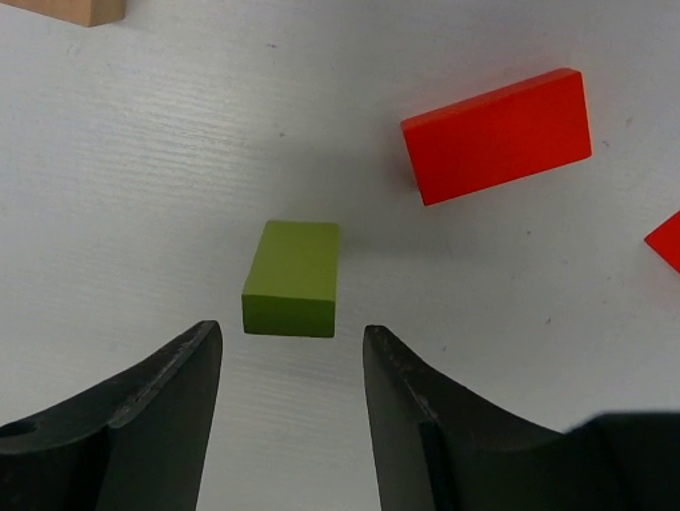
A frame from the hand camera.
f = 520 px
**Question:** Current distance from fingertips to the red block at (522, 130), in centimeters?
**Answer:** 8.7

**Question:** Check whether the lime green block at (291, 286) sits less than 4 centimeters away from the jaw tips.
**Answer:** Yep.

